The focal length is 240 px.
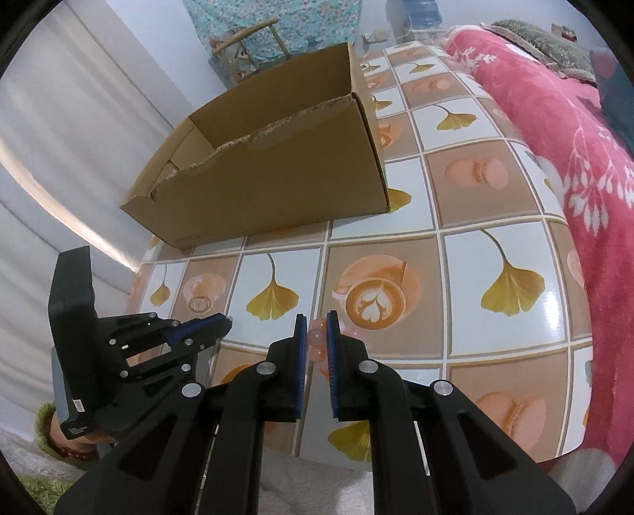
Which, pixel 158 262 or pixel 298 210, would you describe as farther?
pixel 158 262

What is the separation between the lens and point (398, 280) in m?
0.174

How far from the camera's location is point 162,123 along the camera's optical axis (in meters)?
1.294

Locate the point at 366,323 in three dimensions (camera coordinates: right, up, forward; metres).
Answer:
(0.038, -0.045, 0.169)

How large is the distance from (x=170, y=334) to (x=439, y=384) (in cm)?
19.8

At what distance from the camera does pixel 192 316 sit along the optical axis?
0.245m

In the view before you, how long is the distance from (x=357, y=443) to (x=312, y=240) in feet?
0.574

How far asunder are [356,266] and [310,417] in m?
0.123

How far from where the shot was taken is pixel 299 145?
0.502 ft

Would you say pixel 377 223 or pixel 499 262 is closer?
pixel 499 262

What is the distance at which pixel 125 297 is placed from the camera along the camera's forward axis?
1082 mm

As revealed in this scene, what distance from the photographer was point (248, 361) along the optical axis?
191mm

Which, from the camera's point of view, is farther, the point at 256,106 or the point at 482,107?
the point at 256,106

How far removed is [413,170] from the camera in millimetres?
215

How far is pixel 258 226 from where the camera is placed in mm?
247

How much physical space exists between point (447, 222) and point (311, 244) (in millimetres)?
123

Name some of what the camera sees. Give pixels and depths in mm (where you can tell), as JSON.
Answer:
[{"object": "pink floral blanket", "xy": [562, 130]}, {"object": "wooden chair", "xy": [248, 31]}, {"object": "beads", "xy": [317, 340], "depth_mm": 128}]

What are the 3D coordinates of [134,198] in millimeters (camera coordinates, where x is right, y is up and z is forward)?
(-199, 70, 210)
